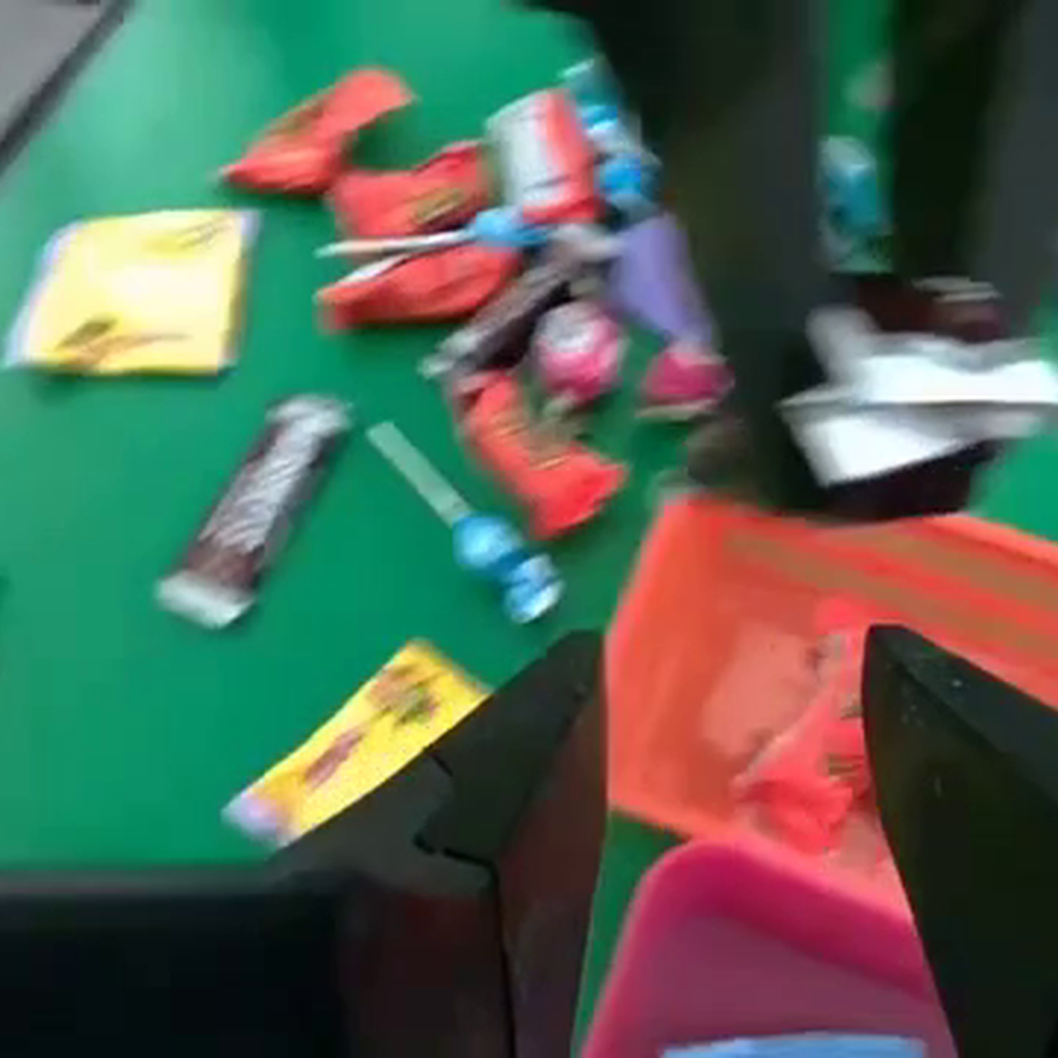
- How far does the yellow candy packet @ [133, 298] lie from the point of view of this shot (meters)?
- about 0.373 m
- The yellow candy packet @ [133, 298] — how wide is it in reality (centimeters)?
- about 8.4 cm
